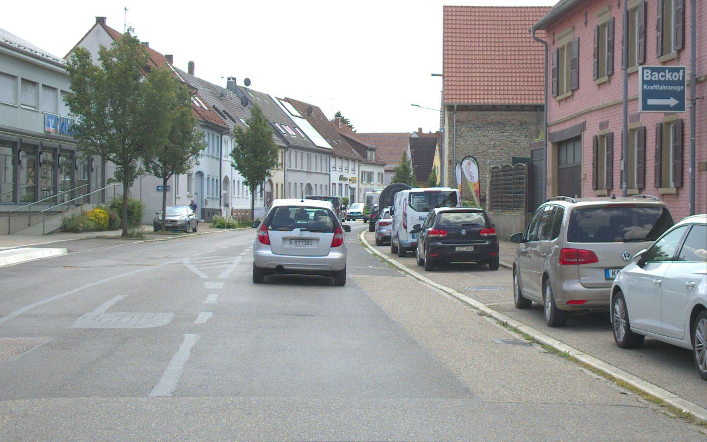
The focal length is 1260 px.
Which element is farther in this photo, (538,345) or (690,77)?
(690,77)

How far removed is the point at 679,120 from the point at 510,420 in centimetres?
2197

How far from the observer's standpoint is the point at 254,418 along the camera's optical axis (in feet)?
28.7

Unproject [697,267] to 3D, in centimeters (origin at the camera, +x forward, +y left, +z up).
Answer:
(1164, -320, -47)

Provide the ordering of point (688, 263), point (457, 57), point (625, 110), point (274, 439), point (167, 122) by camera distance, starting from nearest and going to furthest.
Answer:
point (274, 439) < point (688, 263) < point (625, 110) < point (167, 122) < point (457, 57)

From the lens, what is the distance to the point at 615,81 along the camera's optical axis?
35056 mm

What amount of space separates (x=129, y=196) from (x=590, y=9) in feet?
111

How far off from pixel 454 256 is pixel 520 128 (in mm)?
41827

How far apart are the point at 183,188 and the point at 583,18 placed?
135 ft

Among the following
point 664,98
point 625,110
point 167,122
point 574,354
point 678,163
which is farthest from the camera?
point 167,122

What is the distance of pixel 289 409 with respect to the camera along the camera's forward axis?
919 cm

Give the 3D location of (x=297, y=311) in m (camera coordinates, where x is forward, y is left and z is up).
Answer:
(17.40, 0.74, -1.29)

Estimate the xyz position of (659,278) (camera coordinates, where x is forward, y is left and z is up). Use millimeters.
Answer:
(12664, -3096, -614)

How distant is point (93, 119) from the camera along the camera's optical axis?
6655 centimetres

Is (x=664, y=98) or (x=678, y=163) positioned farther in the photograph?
(x=678, y=163)

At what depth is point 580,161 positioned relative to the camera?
1580 inches

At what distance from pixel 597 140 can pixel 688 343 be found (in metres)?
25.7

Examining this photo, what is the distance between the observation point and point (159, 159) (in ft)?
208

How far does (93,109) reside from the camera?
54237mm

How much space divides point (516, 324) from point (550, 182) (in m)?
28.1

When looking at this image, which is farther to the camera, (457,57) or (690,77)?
(457,57)

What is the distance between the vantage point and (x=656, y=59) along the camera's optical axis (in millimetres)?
31162

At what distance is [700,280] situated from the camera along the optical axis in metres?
11.4
